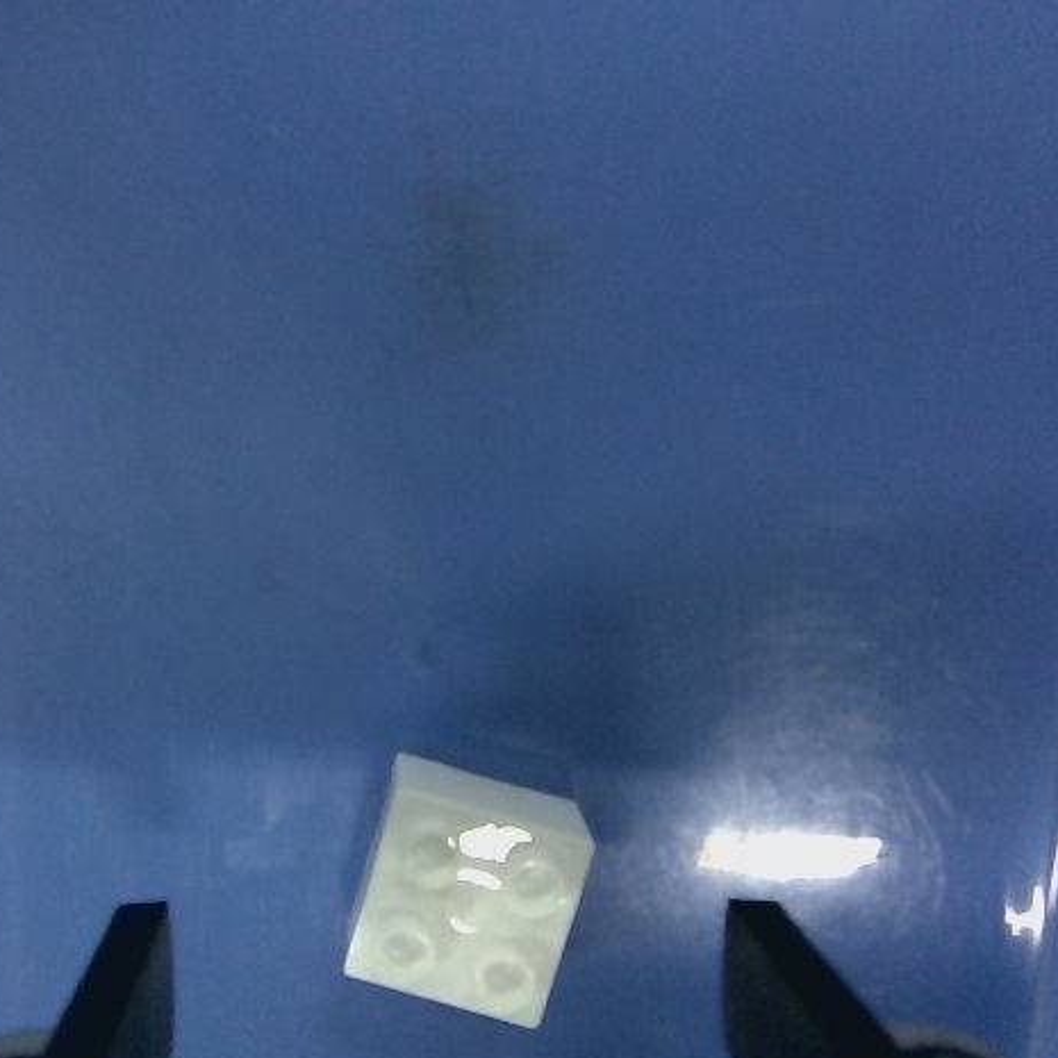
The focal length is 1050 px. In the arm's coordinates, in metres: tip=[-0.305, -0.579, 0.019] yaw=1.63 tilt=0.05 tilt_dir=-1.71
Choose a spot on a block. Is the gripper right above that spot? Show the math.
Block: pixel (481, 858)
Spot straight below the gripper: (452, 908)
Error right in the picture ~ 0.004 m
Error up in the picture ~ 0.008 m
Picture right, in the arm's axes = (cos(yaw), sin(yaw)) = (cos(1.63), sin(1.63)) = (-0.059, 0.998)
Picture up, in the arm's axes = (-sin(yaw), cos(yaw)) = (-0.998, -0.059)
Move = error right * picture right + error up * picture up = 0.004 * (-0.059, 0.998) + 0.008 * (-0.998, -0.059) = (-0.008, 0.004) m
Target = tip + move = (-0.305, -0.579) + (-0.008, 0.004) = (-0.313, -0.575) m
Distance to move = sqrt((-0.008)**2 + 0.004**2) = 0.009 m
Lined up (within 0.02 m)? 0.009 < 0.02, so yes
